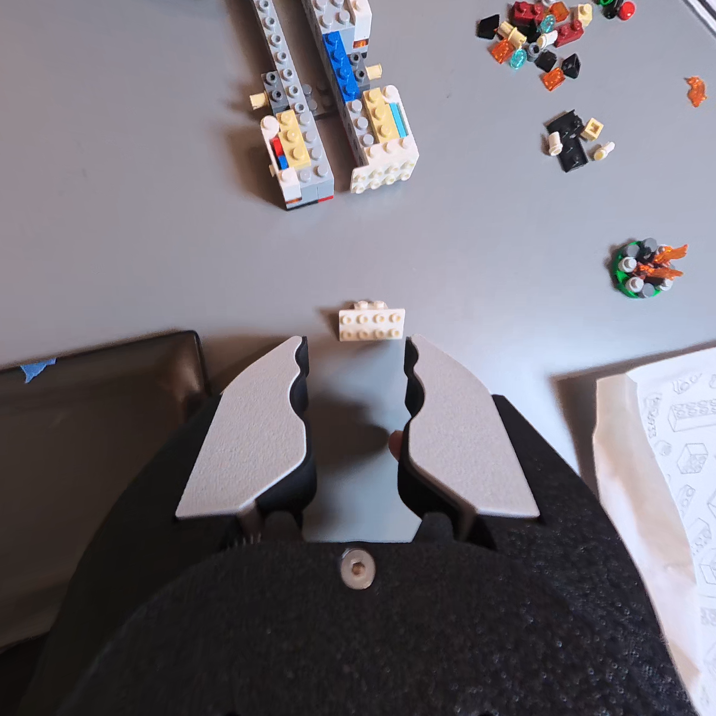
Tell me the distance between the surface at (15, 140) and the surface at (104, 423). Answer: 13.6 cm
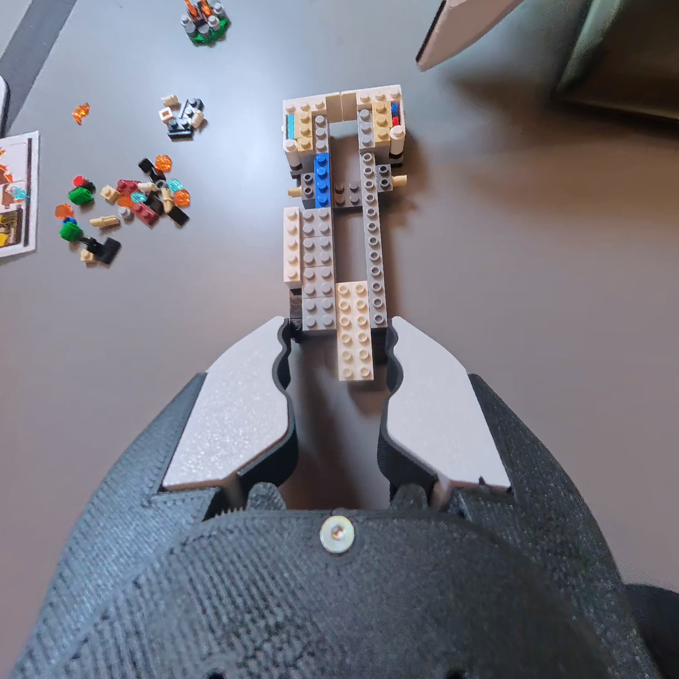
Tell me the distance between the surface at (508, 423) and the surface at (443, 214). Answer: 12.1 cm
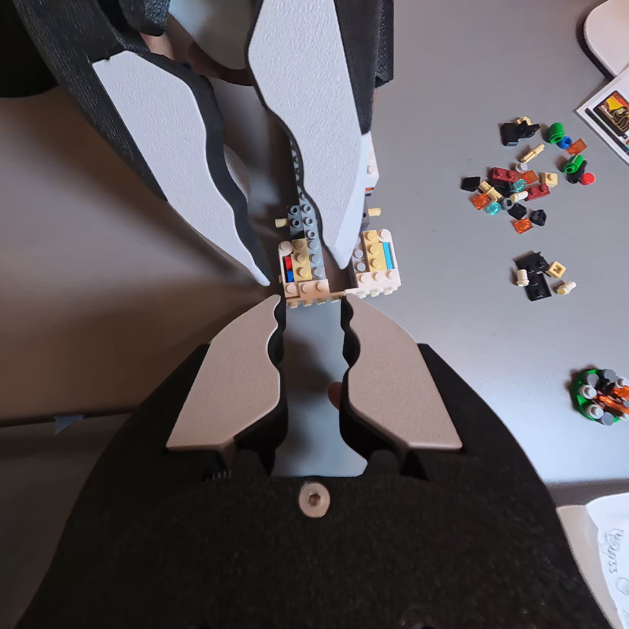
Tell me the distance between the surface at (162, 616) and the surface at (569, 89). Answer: 33.5 cm
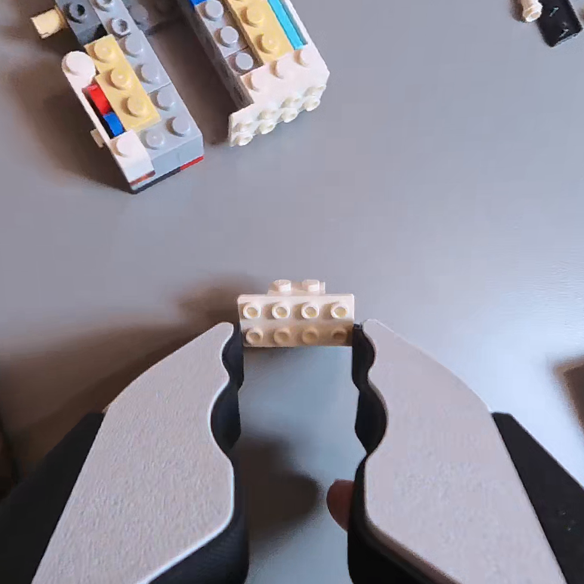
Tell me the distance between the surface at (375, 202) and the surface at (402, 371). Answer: 7.6 cm
